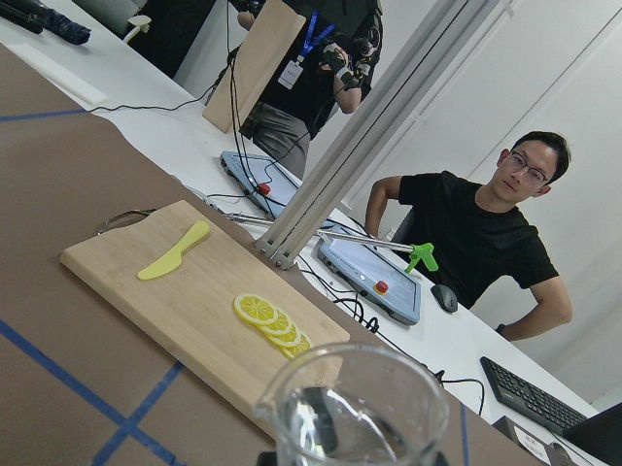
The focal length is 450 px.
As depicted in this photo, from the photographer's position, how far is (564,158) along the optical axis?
1442 millimetres

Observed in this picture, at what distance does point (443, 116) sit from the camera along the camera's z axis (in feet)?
7.881

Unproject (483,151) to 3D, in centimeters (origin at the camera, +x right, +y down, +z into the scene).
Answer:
(91.9, -42.7, 241.0)

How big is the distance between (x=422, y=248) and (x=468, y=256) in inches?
15.28

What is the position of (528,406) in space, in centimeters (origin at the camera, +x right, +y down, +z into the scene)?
(53.0, 43.0, 110.1)

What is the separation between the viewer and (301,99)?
1.636m

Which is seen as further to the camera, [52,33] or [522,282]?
[522,282]

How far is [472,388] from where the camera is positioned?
1.040 metres

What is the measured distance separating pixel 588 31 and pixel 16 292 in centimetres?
254.0

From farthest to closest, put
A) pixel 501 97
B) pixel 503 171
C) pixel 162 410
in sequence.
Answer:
pixel 501 97, pixel 503 171, pixel 162 410

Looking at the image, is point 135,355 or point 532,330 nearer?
point 135,355

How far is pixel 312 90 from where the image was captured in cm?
163.2

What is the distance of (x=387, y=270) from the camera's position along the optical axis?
120.0 cm

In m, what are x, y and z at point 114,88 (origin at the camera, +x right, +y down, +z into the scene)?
(-0.496, -0.358, 1.124)

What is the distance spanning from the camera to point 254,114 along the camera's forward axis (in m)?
1.587

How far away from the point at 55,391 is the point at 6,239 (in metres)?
0.182

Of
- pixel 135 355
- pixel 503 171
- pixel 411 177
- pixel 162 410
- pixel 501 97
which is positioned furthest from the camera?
pixel 501 97

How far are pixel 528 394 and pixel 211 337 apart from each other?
985 millimetres

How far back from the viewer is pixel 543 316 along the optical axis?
147.0 cm

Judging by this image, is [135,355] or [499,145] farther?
[499,145]

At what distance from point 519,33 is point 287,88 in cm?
133.5

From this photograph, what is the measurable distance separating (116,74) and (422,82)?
93.8 cm

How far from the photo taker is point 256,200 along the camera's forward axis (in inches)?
42.29
